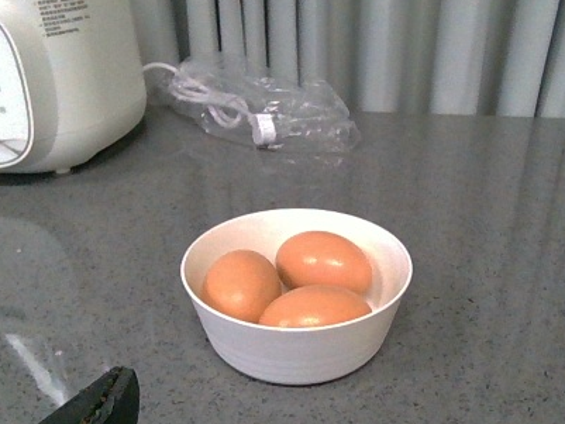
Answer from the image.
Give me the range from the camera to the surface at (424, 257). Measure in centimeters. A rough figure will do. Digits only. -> 38
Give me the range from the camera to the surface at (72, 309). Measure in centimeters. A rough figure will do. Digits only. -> 34
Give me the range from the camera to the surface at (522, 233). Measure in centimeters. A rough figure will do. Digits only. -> 41
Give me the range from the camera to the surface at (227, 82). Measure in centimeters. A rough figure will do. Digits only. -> 66
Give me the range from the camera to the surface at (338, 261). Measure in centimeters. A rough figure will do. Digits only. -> 31
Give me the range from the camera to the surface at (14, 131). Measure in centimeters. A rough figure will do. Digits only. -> 47
